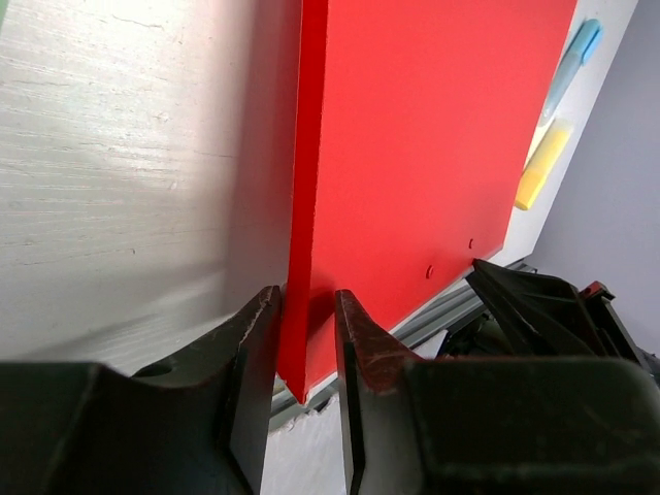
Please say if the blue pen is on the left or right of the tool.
right
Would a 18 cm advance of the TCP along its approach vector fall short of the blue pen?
Yes.
